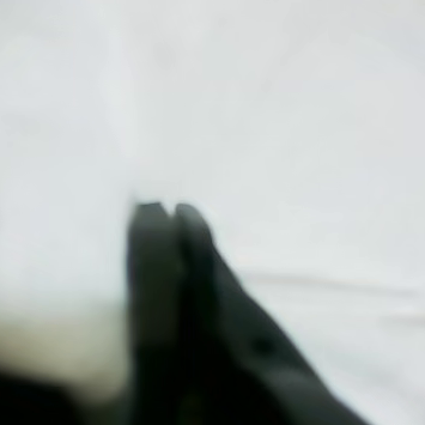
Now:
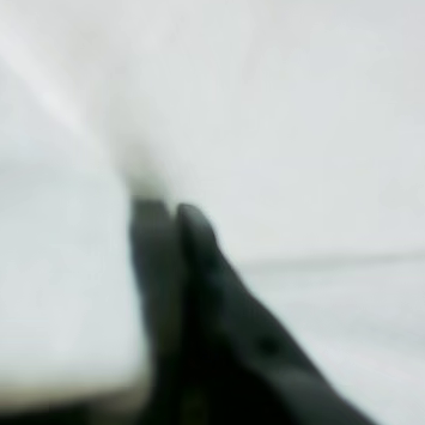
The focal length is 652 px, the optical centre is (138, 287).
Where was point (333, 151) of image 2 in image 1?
[251, 211]
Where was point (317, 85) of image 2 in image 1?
[244, 143]
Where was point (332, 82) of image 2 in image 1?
[258, 142]
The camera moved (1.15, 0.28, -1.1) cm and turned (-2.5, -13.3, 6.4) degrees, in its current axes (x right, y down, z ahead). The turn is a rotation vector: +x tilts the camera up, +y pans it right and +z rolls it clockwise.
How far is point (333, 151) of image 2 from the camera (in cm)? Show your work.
In image 1: (251, 211)
Lens distortion: small
Without the rotation = (251, 211) rotated by (2.5, 13.3, -6.4) degrees = (406, 154)
Parallax in x = 406 − 333 = 73 px
Pixels from centre = 406 − 138 = 268 px
Depth = (focal length × move right − pixels from centre × move ahead) ÷ parallax = (652 × 1.15 − 268 × (-1.1)) ÷ 73 = (749.8 − (-294.8)) ÷ 73 = 1044.6 ÷ 73 = 14.3 cm
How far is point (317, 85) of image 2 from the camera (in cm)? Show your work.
In image 1: (244, 143)
Lens distortion: small
Without the rotation = (244, 143) rotated by (2.5, 13.3, -6.4) degrees = (390, 82)
Parallax in x = 390 − 317 = 73 px
Pixels from centre = 390 − 138 = 252 px
Depth = (focal length × move right − pixels from centre × move ahead) ÷ parallax = (652 × 1.15 − 252 × (-1.1)) ÷ 73 = (749.8 − (-277.2)) ÷ 73 = 1027 ÷ 73 = 14.1 cm
